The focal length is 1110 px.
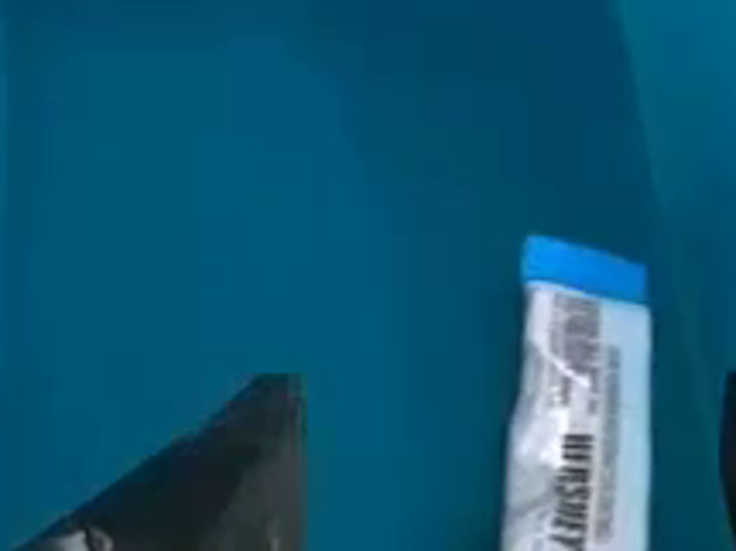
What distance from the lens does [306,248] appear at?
0.274 m

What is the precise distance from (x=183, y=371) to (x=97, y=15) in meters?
0.098

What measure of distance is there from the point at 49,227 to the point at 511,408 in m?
0.118

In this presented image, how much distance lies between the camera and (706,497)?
25.8 cm

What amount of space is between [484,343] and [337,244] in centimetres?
4.3

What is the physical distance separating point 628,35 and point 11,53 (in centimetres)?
16.2

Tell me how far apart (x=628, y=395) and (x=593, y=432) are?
0.041 feet

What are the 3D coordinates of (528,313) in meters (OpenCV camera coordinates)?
(0.038, 0.009, 0.259)

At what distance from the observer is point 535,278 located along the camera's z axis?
10.22 inches

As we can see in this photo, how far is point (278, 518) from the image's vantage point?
0.091m

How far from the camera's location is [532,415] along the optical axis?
0.250 metres

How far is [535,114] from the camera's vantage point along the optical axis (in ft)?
0.955

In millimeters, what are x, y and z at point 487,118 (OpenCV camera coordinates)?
(32, -41, 290)

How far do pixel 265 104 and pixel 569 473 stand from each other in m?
0.120

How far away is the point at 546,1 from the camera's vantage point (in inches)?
11.95

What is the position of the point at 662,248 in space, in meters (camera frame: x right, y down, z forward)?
(0.075, -0.007, 0.280)

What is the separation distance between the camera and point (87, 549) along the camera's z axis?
0.235ft

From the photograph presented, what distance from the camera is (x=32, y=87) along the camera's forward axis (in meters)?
0.283
